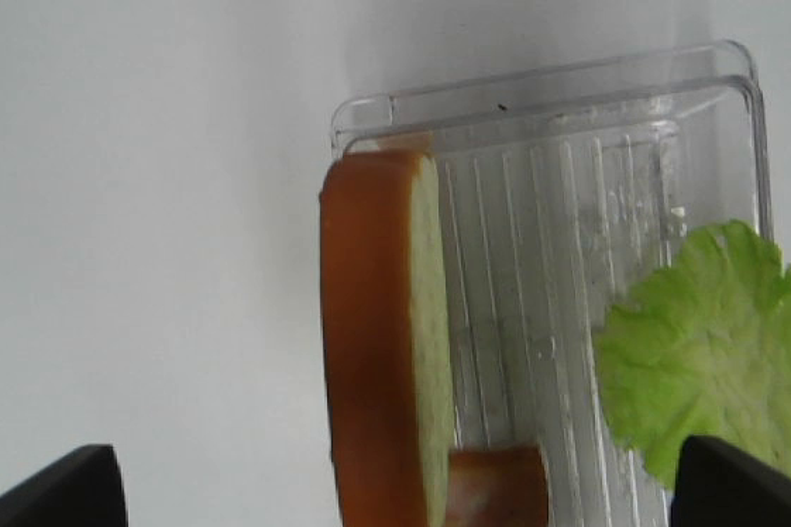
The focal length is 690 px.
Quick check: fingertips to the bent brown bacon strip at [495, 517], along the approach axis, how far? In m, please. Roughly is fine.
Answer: I'd say 0.13 m.
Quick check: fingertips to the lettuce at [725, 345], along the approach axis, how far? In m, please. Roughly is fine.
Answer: I'd say 0.12 m.
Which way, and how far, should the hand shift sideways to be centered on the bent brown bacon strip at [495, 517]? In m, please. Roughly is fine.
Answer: Probably 0.04 m right.
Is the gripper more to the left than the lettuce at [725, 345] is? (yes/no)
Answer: Yes.
